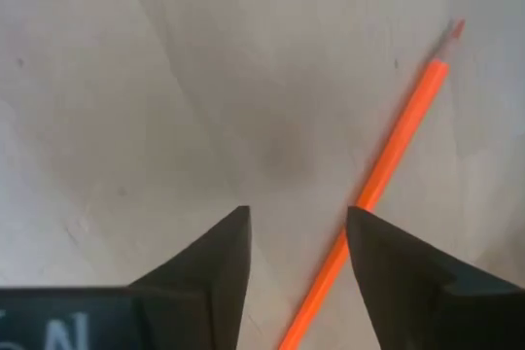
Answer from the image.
The orange pencil is the target. How far do I shift sideways and vertically to align in cm? Answer in a sentence.
For the TCP to aim directly at the orange pencil, the required in-plane correction is 5.1 cm right and 5.1 cm up.
How far to go forward till I'm level with the orange pencil in cm? Answer in a sentence.
The along-axis distance from the fingertips to the orange pencil works out to 2.6 cm.
